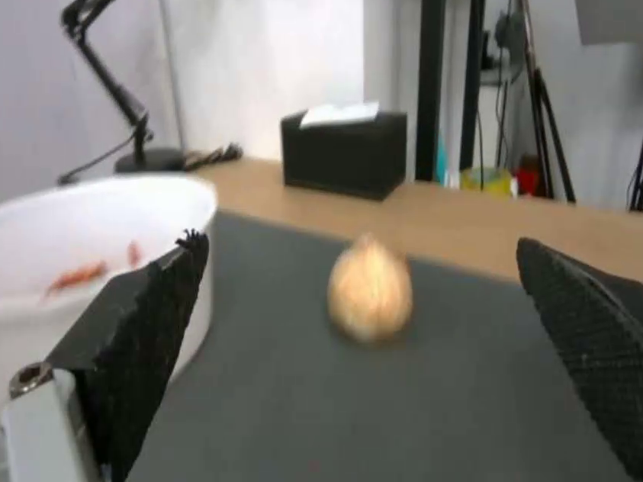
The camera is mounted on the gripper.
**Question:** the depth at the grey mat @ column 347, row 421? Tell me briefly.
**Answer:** Depth: 264mm.

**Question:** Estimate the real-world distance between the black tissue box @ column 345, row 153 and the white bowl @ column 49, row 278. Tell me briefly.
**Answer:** Just about 413mm.

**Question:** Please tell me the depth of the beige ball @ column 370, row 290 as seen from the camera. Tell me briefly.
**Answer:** Its depth is about 313mm.

